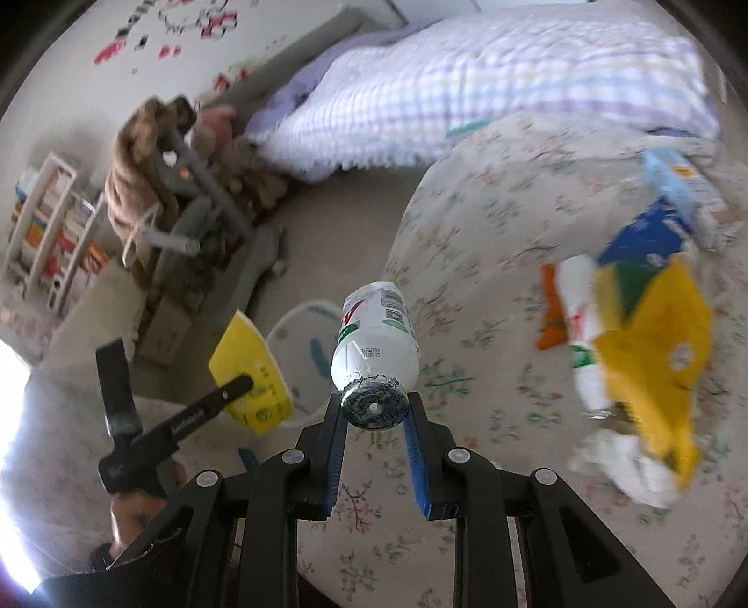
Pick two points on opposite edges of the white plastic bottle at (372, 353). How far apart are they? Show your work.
Real size ≈ 3.6 cm
Edges: (337, 346), (418, 363)
Size in the image = √((418 − 337)² + (363 − 346)²) = 83 px
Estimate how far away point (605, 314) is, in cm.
13.5
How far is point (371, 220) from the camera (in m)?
0.96
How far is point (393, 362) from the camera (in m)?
0.12
